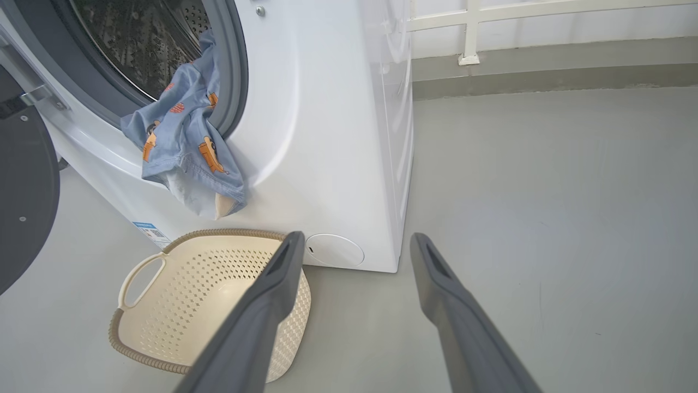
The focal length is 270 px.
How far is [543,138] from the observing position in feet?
2.276

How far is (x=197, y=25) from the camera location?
1.902 ft

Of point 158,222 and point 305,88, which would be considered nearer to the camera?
point 305,88

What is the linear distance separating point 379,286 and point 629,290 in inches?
15.55

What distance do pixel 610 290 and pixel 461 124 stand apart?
55.4 centimetres

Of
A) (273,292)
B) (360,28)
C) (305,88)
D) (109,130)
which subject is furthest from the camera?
(109,130)

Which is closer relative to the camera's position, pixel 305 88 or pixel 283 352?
pixel 305 88

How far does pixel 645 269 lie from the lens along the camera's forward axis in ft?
1.366

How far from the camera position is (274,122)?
0.326 m

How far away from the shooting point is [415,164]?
722 millimetres

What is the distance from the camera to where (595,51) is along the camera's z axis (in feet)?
2.888

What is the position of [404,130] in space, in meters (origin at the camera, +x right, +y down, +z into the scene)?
(0.104, -0.120, 0.499)

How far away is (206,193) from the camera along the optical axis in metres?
0.395

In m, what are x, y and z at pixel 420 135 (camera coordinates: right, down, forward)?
(0.218, -0.181, 0.816)

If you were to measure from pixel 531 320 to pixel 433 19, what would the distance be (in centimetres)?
93.1

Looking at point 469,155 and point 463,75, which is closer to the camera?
point 469,155

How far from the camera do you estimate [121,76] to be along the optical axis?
42.6cm

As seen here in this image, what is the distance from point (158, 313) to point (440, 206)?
59.0 centimetres

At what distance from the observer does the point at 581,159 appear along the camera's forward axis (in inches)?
24.38

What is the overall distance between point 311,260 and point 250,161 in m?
0.227

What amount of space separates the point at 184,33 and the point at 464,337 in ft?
2.392

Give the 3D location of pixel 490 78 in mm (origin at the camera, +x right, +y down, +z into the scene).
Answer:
(469, -387, 881)

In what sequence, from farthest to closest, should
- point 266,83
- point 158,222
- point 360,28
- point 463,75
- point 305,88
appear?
1. point 463,75
2. point 158,222
3. point 266,83
4. point 305,88
5. point 360,28
